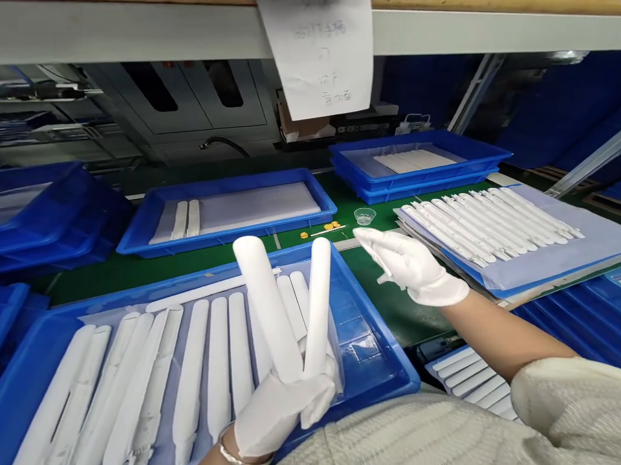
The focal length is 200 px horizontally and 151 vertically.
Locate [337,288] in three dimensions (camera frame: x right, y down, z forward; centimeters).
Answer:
(6.0, 15.7, 42.0)

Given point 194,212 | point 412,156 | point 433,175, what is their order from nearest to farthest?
1. point 433,175
2. point 194,212
3. point 412,156

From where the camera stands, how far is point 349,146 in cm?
84.9

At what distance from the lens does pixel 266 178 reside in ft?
2.846

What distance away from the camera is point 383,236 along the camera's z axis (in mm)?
251

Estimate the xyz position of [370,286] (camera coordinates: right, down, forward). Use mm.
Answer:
(157, 184, 502)

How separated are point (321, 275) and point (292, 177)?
72.4cm

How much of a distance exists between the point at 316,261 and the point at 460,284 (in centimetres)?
18.8

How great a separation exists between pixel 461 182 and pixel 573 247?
43.4cm

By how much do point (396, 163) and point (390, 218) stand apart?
0.388 metres

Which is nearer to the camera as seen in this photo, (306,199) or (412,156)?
(306,199)

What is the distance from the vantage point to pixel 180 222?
0.690 m

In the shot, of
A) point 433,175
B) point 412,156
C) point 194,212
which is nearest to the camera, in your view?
point 433,175

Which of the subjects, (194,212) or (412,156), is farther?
(412,156)

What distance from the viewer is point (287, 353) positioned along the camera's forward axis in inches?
9.12

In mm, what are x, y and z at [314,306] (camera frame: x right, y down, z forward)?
(6, 119, 245)

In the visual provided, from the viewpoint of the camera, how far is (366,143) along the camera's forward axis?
0.854 metres

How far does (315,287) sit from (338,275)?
184mm

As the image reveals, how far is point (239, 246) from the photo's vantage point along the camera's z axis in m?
0.218

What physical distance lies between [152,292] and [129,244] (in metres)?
0.202

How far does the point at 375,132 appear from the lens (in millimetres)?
1249

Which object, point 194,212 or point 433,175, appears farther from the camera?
point 194,212

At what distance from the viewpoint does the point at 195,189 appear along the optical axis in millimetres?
828
